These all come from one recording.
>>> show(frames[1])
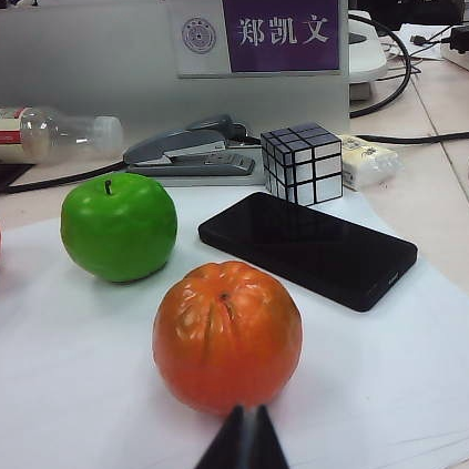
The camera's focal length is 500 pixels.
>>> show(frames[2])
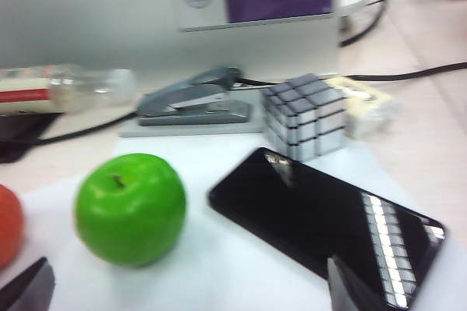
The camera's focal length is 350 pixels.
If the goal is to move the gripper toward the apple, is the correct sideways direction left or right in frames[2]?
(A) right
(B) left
B

